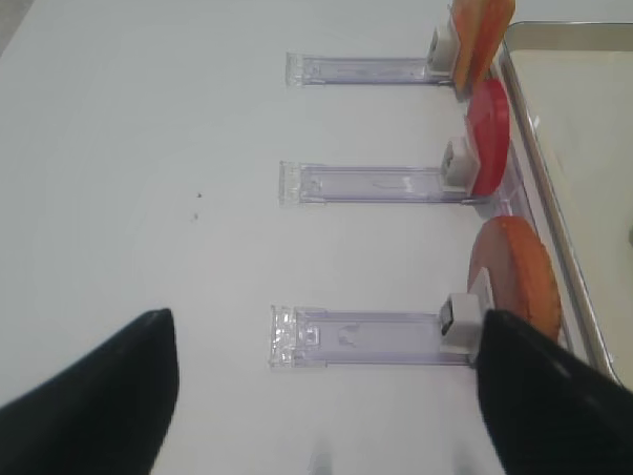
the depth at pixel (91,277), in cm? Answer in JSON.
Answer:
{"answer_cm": 33.7}
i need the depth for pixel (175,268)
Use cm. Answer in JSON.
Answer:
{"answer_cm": 34.1}
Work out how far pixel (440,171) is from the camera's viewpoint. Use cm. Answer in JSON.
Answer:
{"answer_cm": 37.0}
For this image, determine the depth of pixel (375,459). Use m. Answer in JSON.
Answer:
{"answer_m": 0.276}
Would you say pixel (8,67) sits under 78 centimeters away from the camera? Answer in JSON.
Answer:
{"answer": true}
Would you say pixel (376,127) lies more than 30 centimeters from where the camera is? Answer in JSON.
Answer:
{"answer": true}
